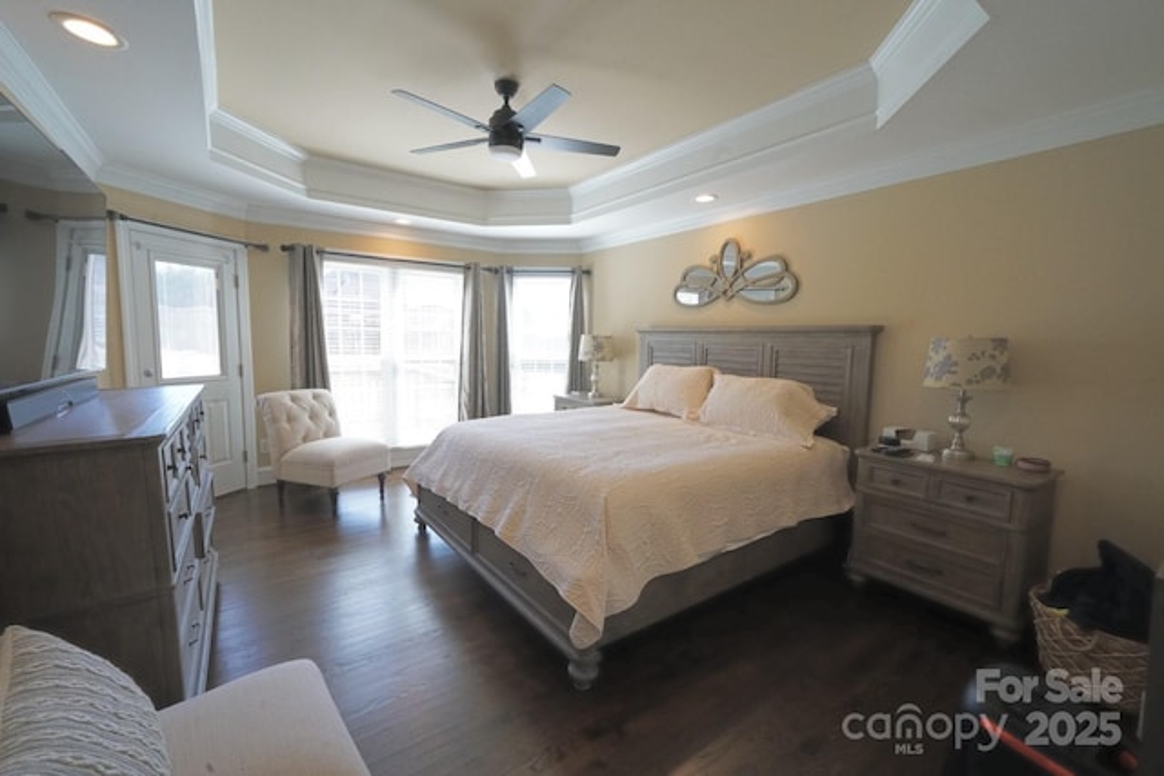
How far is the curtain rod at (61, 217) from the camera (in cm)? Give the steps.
Edges: (24, 214), (106, 219)
Real size ≈ 27.7 cm
Size in the image = √((106 − 24)² + (219 − 214)²) = 82 px
Focal length ≈ 480 px
Depth = focal length × real size ÷ size in the image = 480 × 27.7 ÷ 82 = 162.1 cm
